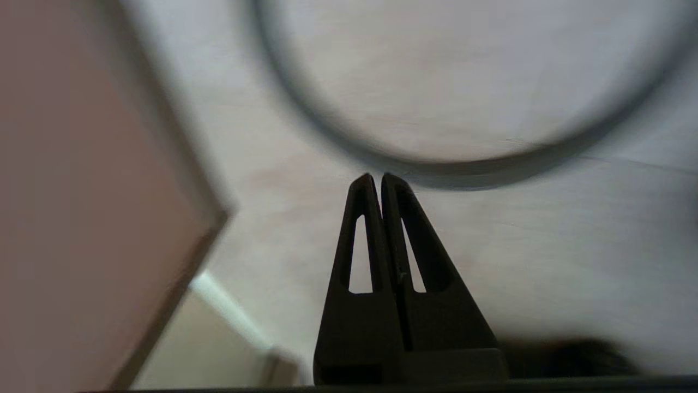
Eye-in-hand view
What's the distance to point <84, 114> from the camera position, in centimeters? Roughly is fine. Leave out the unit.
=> 26
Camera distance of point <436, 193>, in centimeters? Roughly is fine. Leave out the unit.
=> 34
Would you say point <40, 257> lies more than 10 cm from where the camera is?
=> yes
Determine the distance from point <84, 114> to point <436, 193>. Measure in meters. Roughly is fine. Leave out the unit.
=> 0.30
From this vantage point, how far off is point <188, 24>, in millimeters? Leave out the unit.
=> 272
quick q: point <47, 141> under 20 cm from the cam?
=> no
